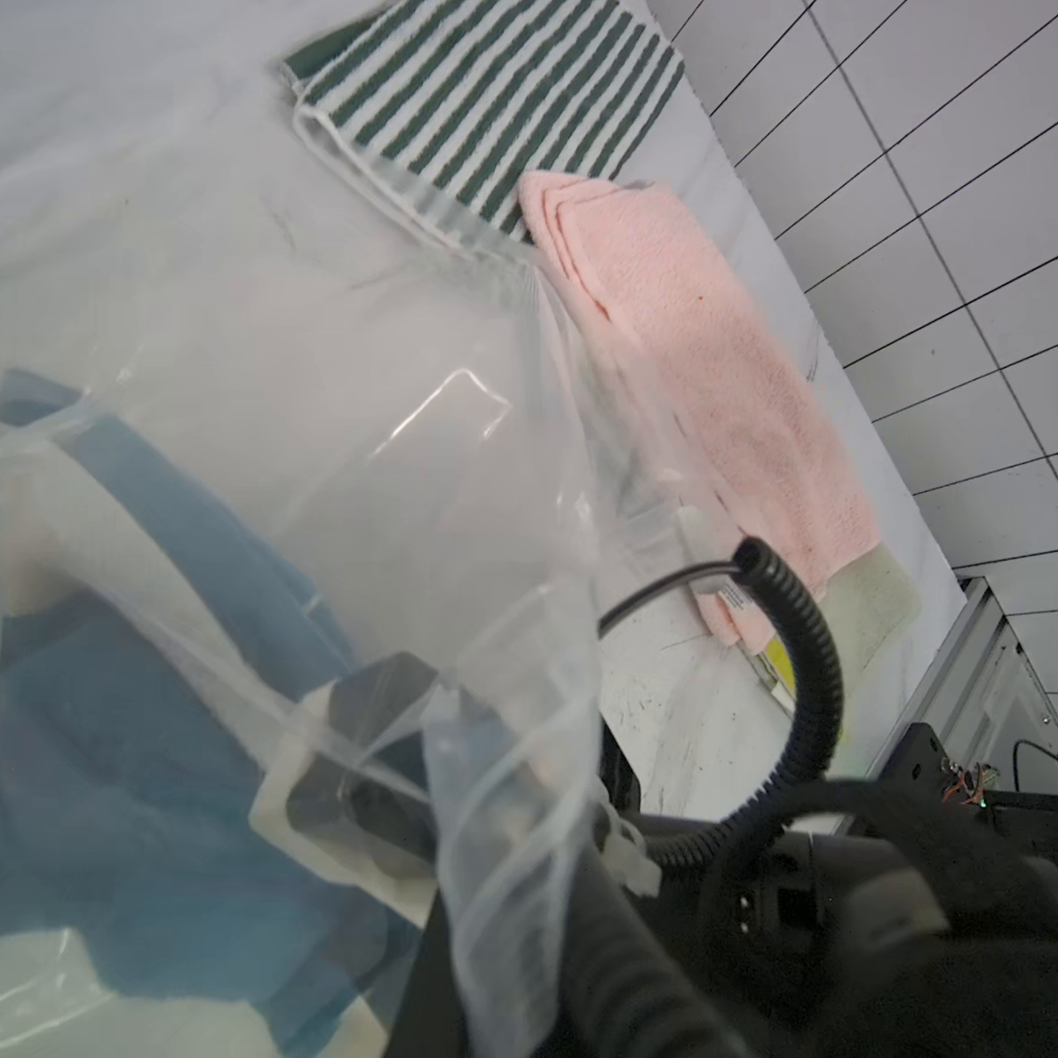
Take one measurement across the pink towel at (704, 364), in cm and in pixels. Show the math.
True size ≈ 33.4 cm
Endpoints: (571, 176), (846, 564)
Size in pixels = sqrt((846 - 571)^2 + (564 - 176)^2) = 476 px
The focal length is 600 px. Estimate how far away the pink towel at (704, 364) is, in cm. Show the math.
Depth = focal length * true size / size in pixels = 600 * 33.4 / 476 = 42.1 cm
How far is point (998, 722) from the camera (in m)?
0.553
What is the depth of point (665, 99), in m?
0.531
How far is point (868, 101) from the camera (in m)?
0.505
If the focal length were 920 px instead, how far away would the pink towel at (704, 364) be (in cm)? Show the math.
Depth = focal length * true size / size in pixels = 920 * 33.4 / 476 = 64.6 cm
